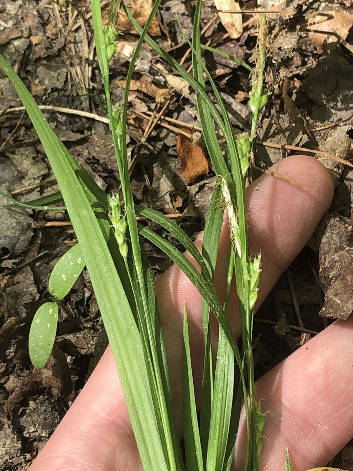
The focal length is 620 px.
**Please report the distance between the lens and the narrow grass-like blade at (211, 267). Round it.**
13 cm

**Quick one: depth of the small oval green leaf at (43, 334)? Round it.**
13 cm

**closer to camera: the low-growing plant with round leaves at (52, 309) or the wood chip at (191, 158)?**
The low-growing plant with round leaves

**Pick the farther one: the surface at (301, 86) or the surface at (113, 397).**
The surface at (301, 86)

